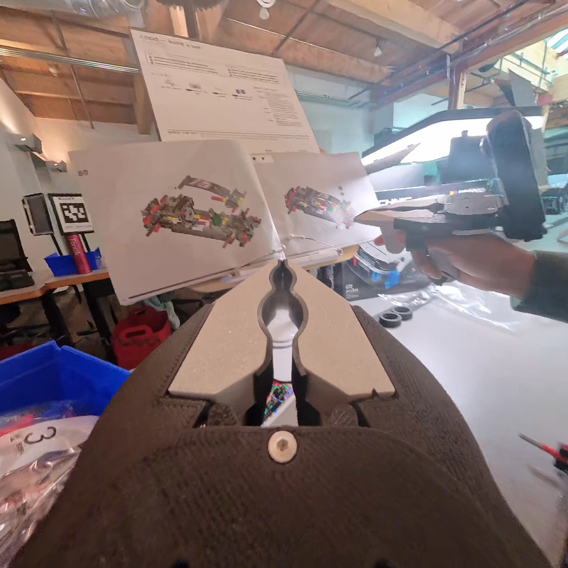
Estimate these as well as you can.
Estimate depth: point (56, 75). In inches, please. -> 159.0in
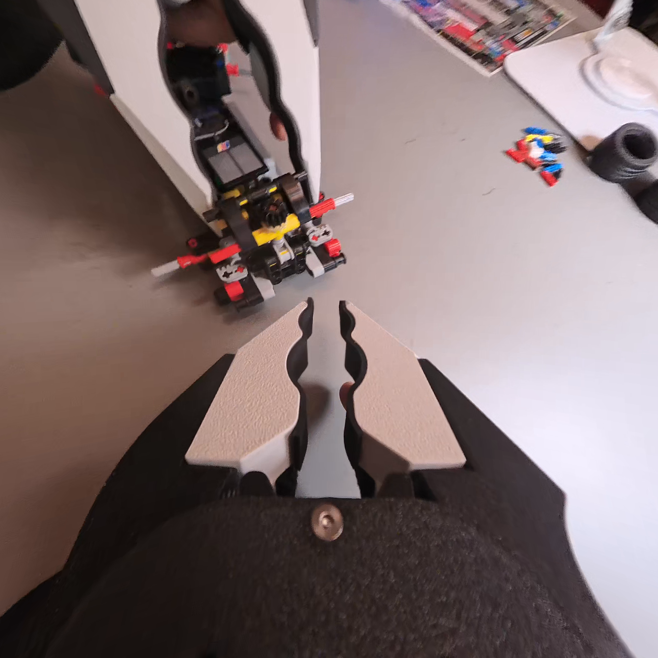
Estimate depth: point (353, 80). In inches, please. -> 10.1in
